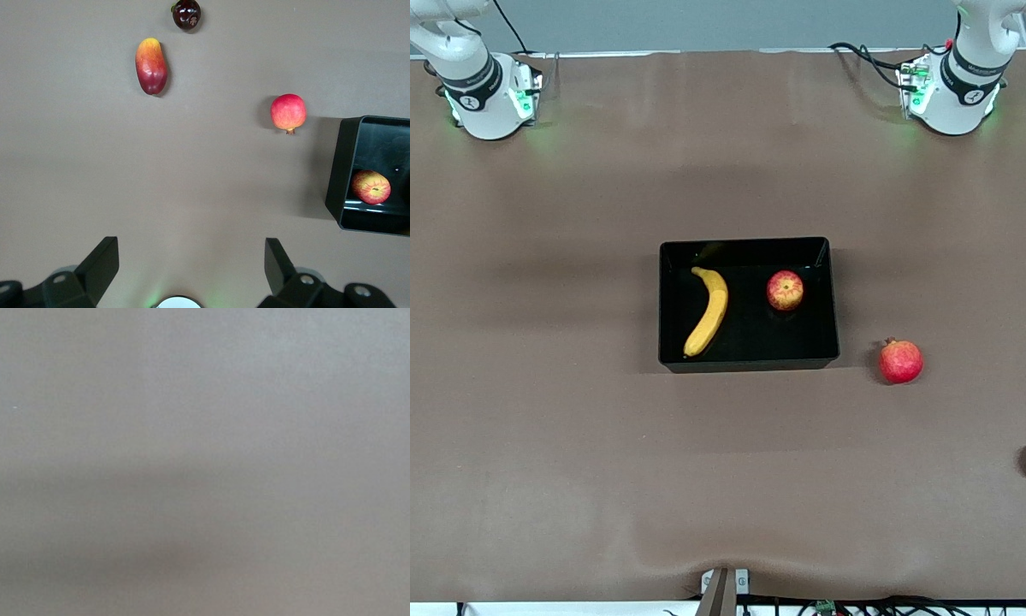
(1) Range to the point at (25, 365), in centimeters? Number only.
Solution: 61.8
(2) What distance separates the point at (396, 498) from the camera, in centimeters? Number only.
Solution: 61.2
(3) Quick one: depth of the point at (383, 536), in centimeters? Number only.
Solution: 61.9
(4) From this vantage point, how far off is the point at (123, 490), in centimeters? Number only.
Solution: 63.2
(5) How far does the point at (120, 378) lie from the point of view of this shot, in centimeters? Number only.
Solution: 61.3
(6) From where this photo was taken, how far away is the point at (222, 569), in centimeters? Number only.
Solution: 63.8
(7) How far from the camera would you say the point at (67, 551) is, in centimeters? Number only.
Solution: 64.7
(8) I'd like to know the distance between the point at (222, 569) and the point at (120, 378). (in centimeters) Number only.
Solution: 26.1
